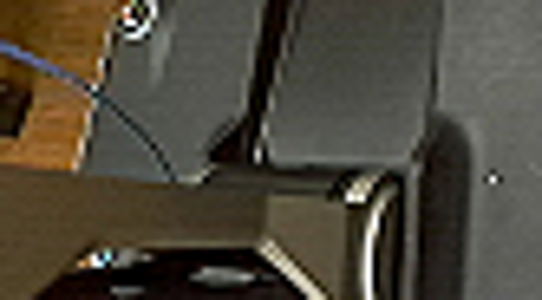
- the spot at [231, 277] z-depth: 374mm
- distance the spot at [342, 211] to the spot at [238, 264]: 77mm
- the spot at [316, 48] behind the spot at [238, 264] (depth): 228mm
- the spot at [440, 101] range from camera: 470mm
